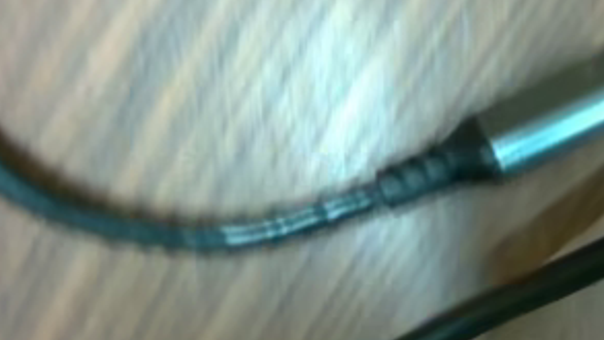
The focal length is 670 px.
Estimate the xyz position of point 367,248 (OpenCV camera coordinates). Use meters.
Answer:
(0.010, 0.012, 0.098)

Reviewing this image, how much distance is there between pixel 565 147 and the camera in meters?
0.09

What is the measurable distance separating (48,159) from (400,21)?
59mm

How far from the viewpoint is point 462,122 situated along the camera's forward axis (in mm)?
94

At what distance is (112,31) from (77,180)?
0.078ft

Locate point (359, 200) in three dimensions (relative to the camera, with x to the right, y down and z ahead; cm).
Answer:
(0.9, 0.5, 9.7)

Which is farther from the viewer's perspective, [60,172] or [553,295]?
[60,172]

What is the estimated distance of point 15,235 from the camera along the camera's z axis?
113 millimetres

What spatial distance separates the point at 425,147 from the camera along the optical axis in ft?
0.32

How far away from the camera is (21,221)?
0.370 ft

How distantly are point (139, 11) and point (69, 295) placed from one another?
0.05 meters

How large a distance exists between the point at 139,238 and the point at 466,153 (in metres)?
0.05

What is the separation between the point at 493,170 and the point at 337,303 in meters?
0.03

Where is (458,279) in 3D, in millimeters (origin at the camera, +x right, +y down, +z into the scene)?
(23, 16, 95)

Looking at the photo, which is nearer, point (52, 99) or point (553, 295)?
point (553, 295)

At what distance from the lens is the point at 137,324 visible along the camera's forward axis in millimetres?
108

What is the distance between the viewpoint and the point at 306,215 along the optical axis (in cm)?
9.9

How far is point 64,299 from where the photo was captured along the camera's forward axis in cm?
11.1

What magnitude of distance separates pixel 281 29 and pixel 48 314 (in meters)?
0.06

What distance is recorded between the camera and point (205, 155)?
4.12 inches
